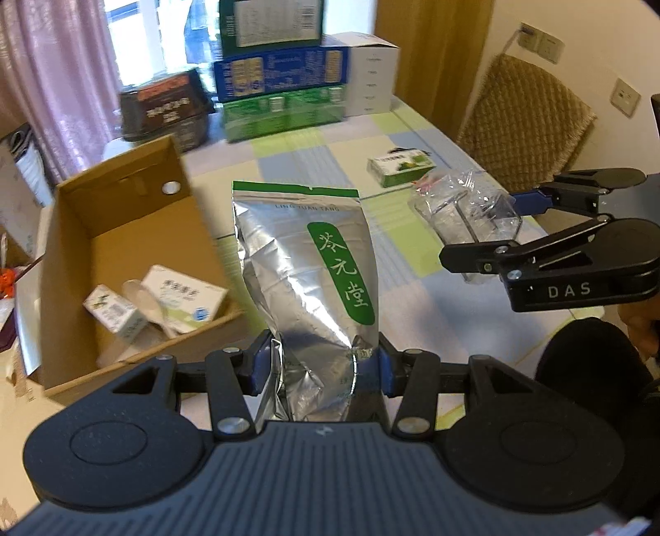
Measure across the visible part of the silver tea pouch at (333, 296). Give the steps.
True size: about 5.5 cm
Endpoints: (256, 306), (377, 291)
Size in the image = sqrt((377 - 256)^2 + (306 - 291)^2) = 122 px
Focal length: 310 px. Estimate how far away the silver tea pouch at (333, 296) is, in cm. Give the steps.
Depth = focal length * true size / size in the image = 310 * 5.5 / 122 = 14.0 cm
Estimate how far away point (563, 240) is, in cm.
11.8
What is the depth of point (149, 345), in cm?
31.9
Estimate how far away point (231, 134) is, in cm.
56.9
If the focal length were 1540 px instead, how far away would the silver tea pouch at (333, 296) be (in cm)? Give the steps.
Depth = focal length * true size / size in the image = 1540 * 5.5 / 122 = 69.4 cm
